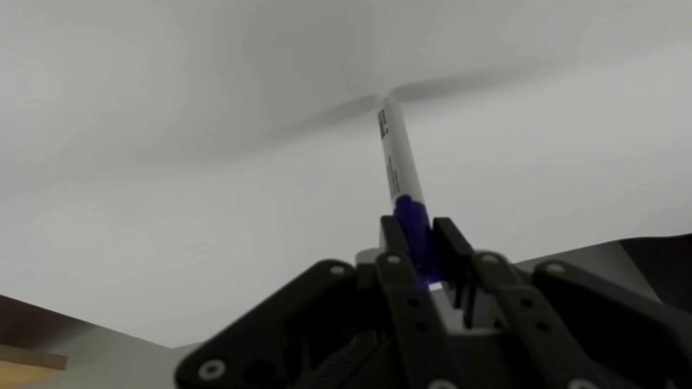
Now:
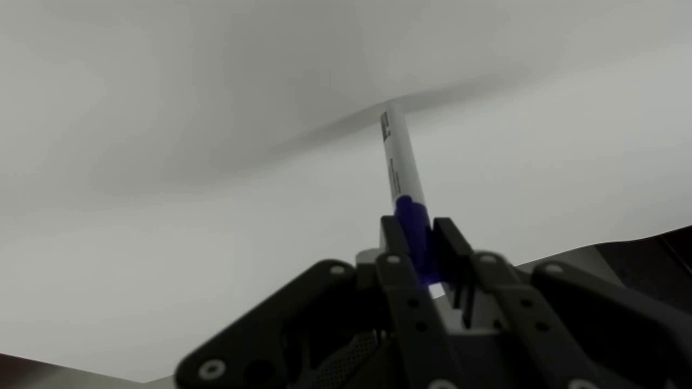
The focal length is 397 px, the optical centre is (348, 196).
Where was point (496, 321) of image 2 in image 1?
on the gripper
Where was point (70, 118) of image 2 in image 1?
[151, 78]
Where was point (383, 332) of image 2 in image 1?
on the gripper
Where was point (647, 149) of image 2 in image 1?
out of view
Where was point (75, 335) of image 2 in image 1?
[116, 295]
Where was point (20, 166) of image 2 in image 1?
[97, 122]
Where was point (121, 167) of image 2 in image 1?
[190, 129]
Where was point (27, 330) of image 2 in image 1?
[74, 286]
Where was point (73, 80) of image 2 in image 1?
[161, 40]
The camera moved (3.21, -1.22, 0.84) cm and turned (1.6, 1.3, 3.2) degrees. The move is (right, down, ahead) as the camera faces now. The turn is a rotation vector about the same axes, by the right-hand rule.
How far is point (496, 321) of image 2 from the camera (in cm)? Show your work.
Same point in image 1: it moves with the camera, so can't triangulate
Depth ≈ 10.1 cm
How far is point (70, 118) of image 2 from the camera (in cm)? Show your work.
Same point in image 1: (151, 78)
Lens distortion: small
With the camera's turn undone = (151, 78) rotated by (-1.6, -1.3, -3.2) degrees = (135, 100)
Shift in x = 135 − 70 = 65 px
Pixels from centre = 135 − 348 = -213 px
Depth = (focal length × move right − pixels from centre × move ahead) ÷ shift = (397 × 3.21 − (-213) × 0.84) ÷ 65 = (1274.37 − (-178.92)) ÷ 65 = 1453.29 ÷ 65 = 22.4 cm
